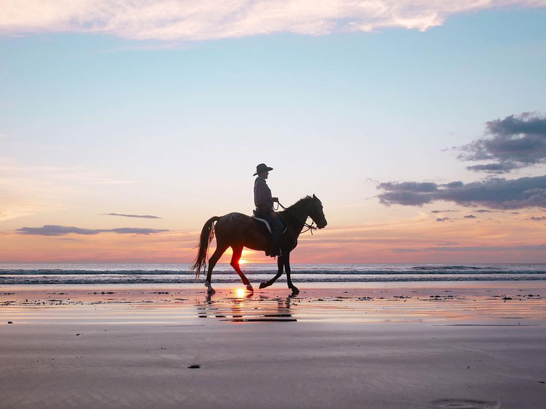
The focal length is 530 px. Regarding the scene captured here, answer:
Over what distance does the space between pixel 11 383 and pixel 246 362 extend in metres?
1.58

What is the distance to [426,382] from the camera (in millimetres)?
3324

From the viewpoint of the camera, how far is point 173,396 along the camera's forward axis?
296cm

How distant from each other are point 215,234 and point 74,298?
4.75 m

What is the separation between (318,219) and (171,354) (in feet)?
39.3

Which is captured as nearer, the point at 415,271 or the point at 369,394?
the point at 369,394

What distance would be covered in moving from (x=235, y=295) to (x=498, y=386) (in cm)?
1075

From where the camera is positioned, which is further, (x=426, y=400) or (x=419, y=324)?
(x=419, y=324)

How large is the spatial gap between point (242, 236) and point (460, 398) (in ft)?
40.2

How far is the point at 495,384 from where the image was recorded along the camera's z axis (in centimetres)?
328

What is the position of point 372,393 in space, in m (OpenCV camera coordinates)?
(0.58, 1.09, 3.07)

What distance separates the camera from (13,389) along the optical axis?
3.10 m

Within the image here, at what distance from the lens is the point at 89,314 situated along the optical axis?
7749 millimetres

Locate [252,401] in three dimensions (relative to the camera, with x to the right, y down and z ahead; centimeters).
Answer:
(-11, 108, 288)

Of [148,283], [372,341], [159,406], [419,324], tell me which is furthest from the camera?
[148,283]

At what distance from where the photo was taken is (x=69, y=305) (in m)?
9.59

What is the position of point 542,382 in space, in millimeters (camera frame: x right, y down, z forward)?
(1692, 1123, 3348)

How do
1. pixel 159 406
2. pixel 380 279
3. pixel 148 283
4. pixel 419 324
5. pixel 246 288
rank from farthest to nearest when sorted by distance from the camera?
pixel 380 279 > pixel 148 283 > pixel 246 288 > pixel 419 324 > pixel 159 406

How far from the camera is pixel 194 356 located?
4216mm

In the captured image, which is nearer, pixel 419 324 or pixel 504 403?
pixel 504 403

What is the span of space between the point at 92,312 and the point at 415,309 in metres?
5.19

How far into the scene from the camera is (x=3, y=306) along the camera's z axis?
9.46 metres

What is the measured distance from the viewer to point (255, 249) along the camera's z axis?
15190mm
